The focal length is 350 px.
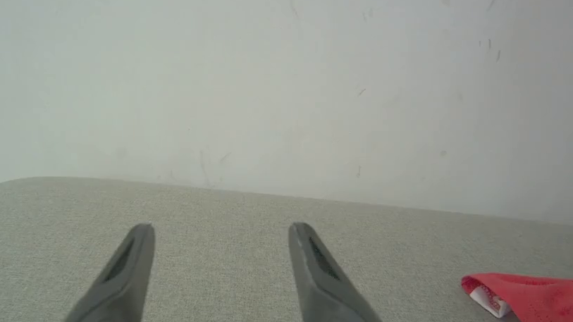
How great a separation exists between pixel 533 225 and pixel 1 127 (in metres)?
0.847

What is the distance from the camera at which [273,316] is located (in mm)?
249

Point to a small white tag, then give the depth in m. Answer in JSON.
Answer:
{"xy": [488, 300], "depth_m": 0.300}

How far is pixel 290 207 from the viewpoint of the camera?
0.436m

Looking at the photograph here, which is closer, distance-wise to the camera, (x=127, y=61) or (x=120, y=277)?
(x=120, y=277)

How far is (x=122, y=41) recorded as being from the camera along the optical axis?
0.522 m

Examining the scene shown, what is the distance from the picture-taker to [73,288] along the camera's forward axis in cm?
24.6

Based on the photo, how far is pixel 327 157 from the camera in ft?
1.991

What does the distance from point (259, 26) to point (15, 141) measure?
1.569ft

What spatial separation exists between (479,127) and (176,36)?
0.489 meters

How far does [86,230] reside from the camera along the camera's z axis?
323mm

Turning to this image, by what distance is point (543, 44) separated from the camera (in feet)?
1.815

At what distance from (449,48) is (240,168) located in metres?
0.359

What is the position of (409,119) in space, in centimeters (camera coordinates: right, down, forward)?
(18.9, -6.3, 58.7)

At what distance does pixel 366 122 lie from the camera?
0.586 meters

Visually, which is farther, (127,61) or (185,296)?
(127,61)

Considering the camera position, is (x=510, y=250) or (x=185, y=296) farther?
(x=510, y=250)

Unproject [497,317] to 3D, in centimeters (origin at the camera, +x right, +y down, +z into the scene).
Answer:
(17.0, 12.6, 28.5)
